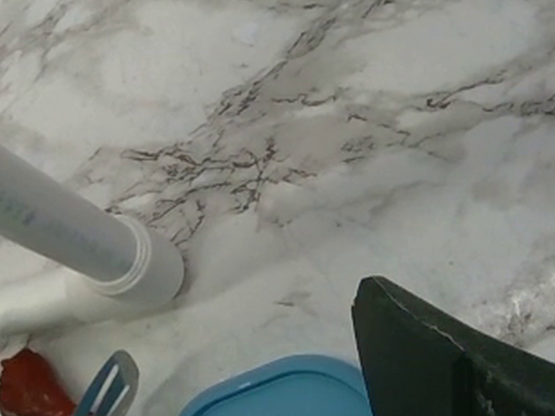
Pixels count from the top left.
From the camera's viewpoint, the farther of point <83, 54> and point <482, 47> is point <83, 54>.
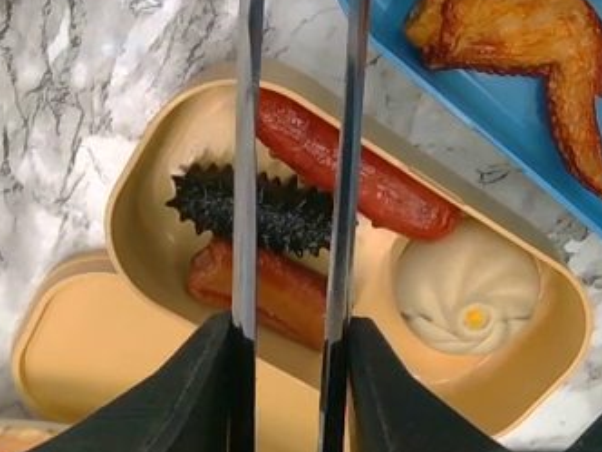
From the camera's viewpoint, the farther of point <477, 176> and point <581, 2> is point <477, 176>.
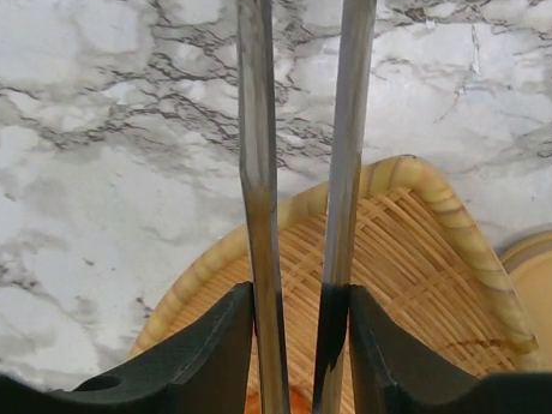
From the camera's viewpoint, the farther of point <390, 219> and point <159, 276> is point <159, 276>.
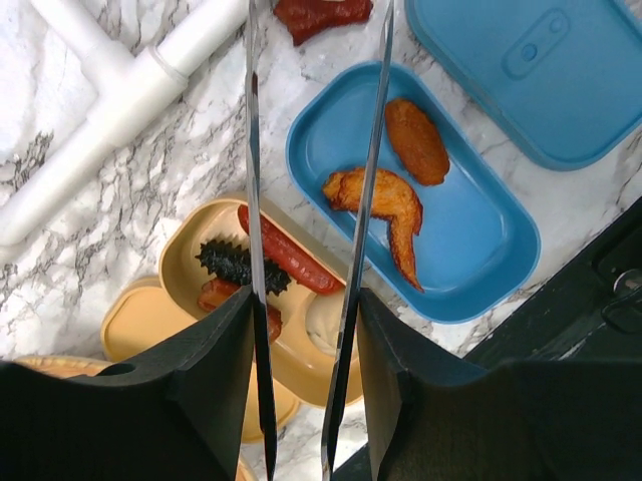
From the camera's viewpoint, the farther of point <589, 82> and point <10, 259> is point <10, 259>.
